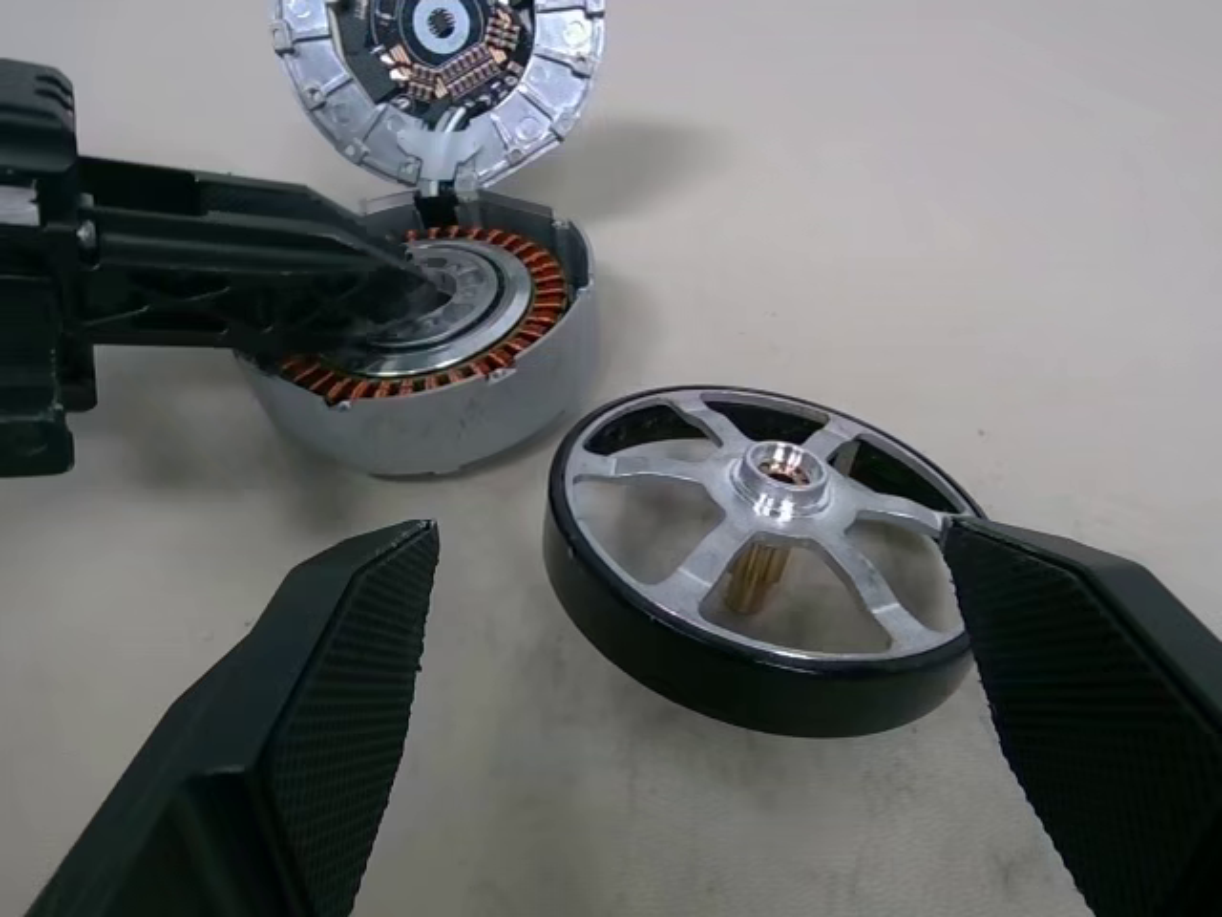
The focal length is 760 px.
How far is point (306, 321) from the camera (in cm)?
17.6
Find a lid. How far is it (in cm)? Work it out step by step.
Pixel: (434, 94)
Opposite edges: (300, 96), (587, 96)
Size in pixels = 587 - 300 = 287 px
Real size ≈ 8.2 cm
Depth = focal length × real size / size in pixels = 760 × 8.2 / 287 = 21.7 cm
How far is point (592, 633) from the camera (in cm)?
12.5
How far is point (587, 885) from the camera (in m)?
0.120
